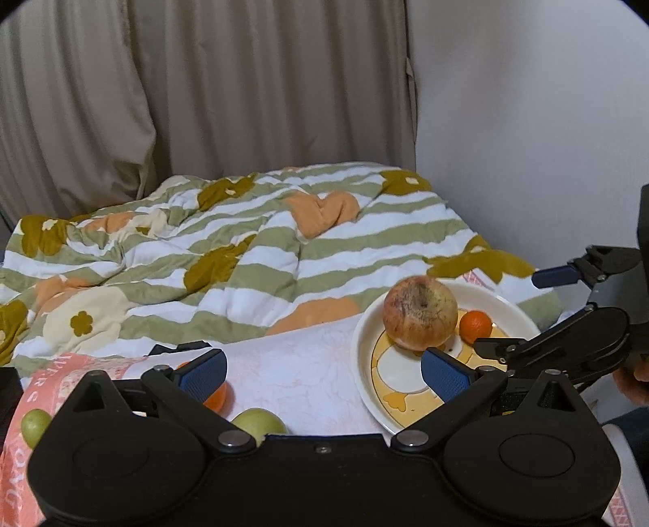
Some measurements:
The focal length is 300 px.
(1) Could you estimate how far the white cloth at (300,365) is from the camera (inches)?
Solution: 11.5 in.
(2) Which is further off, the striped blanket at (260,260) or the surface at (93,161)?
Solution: The surface at (93,161).
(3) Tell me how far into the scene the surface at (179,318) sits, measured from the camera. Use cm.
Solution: 59.6 cm.
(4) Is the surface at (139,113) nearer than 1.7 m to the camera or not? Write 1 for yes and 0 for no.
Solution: 1
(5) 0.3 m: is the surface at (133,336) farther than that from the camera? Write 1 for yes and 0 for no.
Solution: 1
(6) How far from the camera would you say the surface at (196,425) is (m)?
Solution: 0.065 m.
